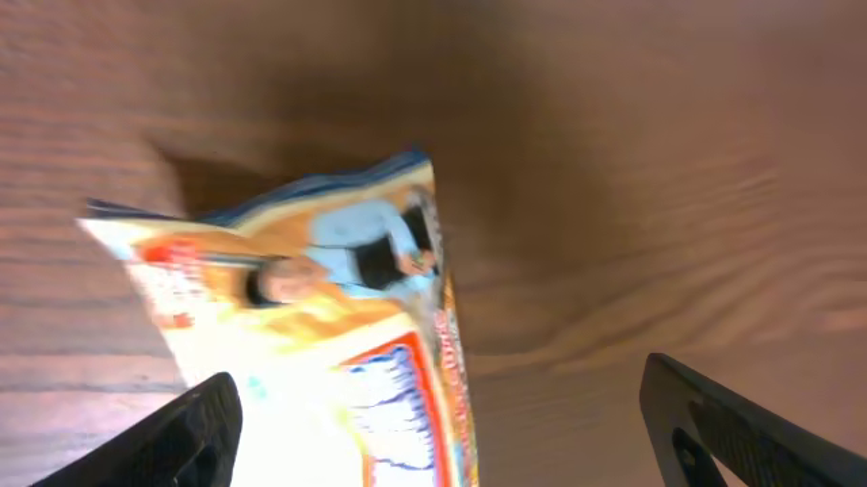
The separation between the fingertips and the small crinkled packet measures 74 millimetres.
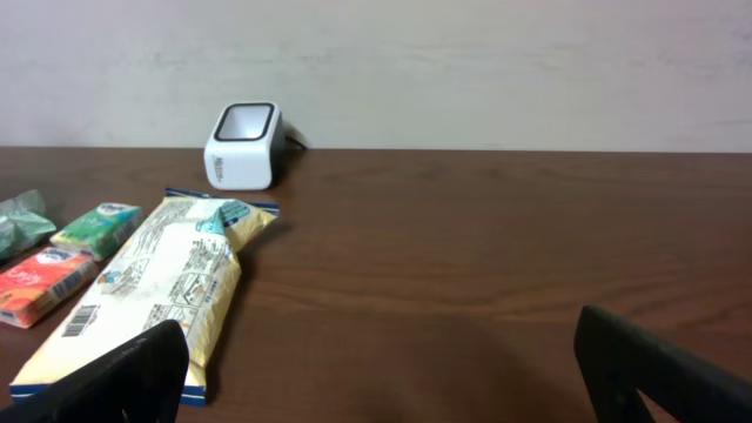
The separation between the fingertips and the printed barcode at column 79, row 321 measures 287 millimetres.
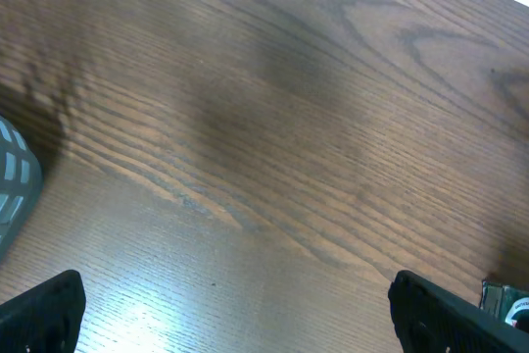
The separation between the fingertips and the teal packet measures 318 millimetres.
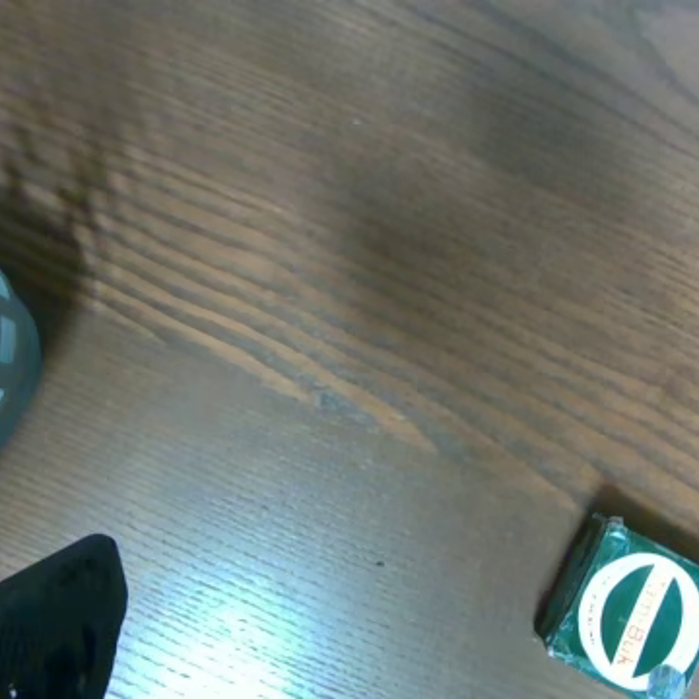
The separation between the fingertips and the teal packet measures 209 millimetres.
